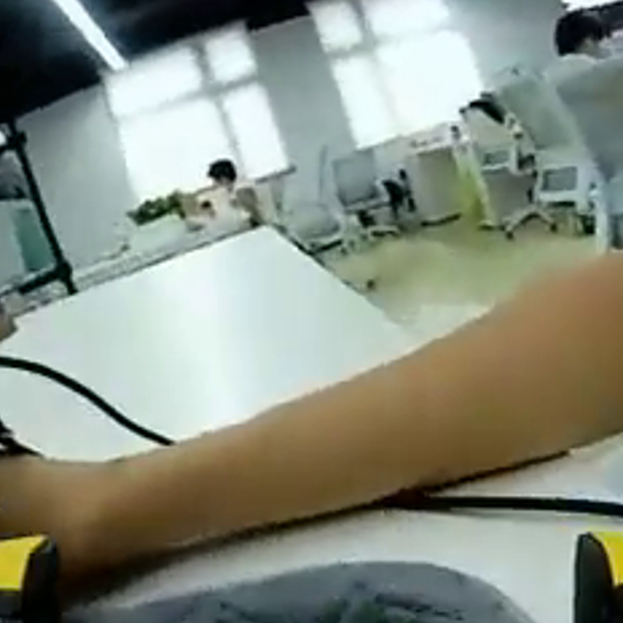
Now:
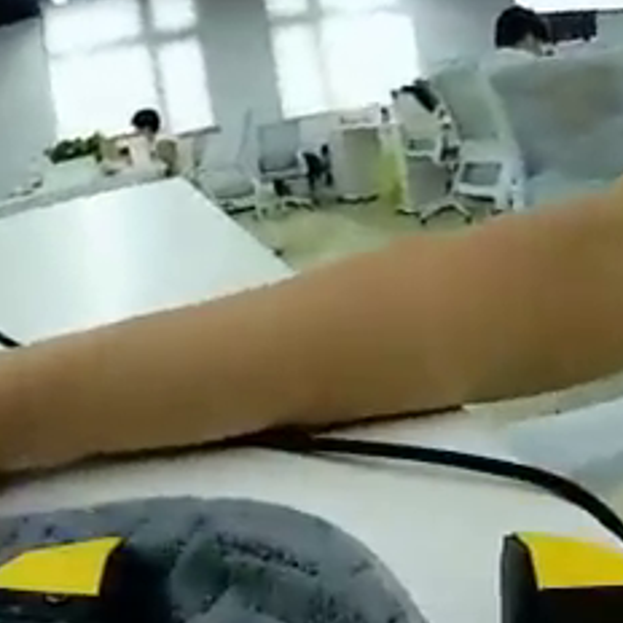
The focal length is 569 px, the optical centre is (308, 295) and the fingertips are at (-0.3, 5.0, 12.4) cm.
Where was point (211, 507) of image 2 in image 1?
[366, 572]
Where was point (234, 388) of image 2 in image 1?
[372, 458]
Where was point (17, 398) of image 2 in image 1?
[177, 490]
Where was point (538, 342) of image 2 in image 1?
out of view
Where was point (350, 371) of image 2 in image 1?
[467, 432]
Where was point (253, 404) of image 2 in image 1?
[388, 471]
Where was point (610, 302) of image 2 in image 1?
out of view
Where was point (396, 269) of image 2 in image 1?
[497, 335]
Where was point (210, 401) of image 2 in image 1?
[352, 473]
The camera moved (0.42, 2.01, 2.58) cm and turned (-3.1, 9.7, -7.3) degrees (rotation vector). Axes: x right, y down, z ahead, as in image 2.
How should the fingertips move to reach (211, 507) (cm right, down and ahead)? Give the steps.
Same point in image 1: (366, 572)
Lens distortion: too large to triangulate
Depth by eye ≈ 13.4 cm
Right of the camera ≈ -2.4 cm
Down from the camera ≈ 5.3 cm
Offset = (right, down, depth) − fingertips = (-2.4, 5.3, 13.4) − (-0.3, 5.0, 12.4) = (-2.1, 0.3, 1.0) cm
If I closed now, would that point be between the fingertips? maybe
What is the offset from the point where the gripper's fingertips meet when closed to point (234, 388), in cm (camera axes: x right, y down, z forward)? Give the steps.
Same point in image 1: (372, 458)
Lens distortion: too large to triangulate
Depth by eye ≈ 17.9 cm
Right of the camera = (x − centre x) × depth / focal length = (234 − 308) × 17.9 / 569 = -2.3 cm
Down from the camera = (y − centre y) × depth / focal length = (388 − 295) × 17.9 / 569 = 2.9 cm
Offset = (right, down, depth) − fingertips = (-2.3, 2.9, 17.9) − (-0.3, 5.0, 12.4) = (-2.0, -2.1, 5.5) cm
If I closed now, would that point be between the fingertips? no
